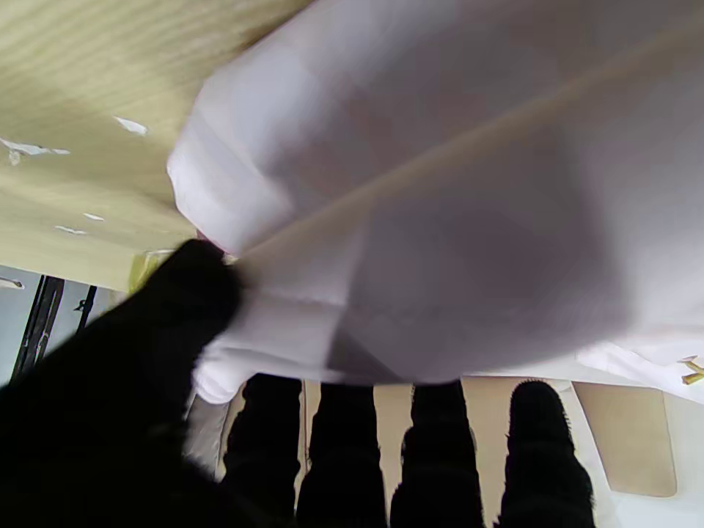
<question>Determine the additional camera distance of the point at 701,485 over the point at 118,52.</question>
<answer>Approximately 0.287 m</answer>
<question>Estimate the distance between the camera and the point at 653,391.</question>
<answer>Approximately 0.458 m</answer>
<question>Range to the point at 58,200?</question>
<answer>Approximately 0.286 m</answer>
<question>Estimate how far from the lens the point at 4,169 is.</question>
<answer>Approximately 0.236 m</answer>
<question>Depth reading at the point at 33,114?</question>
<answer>Approximately 0.167 m</answer>
